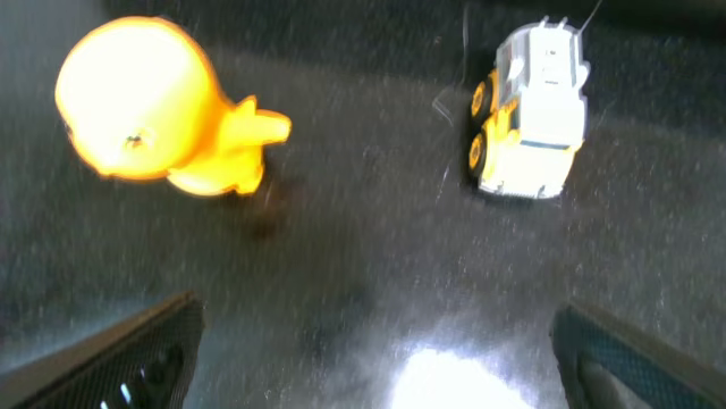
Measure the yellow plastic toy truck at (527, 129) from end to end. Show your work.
Actual size: about 11.3 cm
Opposite edges: (522, 196), (535, 24)
Size in pixels = sqrt((535 - 522)^2 + (196 - 24)^2) = 172 px
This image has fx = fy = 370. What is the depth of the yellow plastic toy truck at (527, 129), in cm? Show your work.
Depth = focal length * actual size / size in pixels = 370 * 11.3 / 172 = 24.3 cm
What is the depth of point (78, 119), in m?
0.149
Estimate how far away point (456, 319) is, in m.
0.257
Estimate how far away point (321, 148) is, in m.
0.291
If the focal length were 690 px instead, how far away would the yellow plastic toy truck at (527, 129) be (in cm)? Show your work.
Depth = focal length * actual size / size in pixels = 690 * 11.3 / 172 = 45.3 cm
